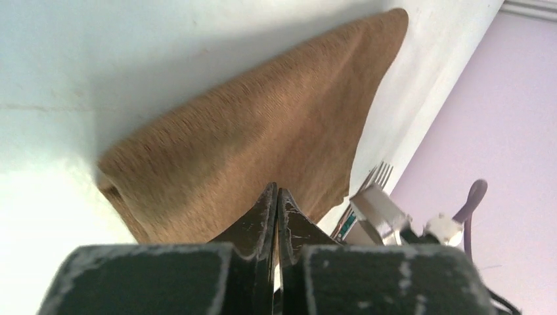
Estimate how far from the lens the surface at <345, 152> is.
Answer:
Somewhere near 30.6 centimeters.
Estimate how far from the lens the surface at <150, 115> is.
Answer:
Somewhere near 12.1 centimeters.
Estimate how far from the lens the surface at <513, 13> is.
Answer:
Somewhere near 68.3 centimeters.
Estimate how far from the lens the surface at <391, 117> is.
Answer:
Somewhere near 41.2 centimeters.
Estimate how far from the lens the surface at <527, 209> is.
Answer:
Somewhere near 67.4 centimeters.
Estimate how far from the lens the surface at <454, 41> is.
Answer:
Somewhere near 46.8 centimeters.
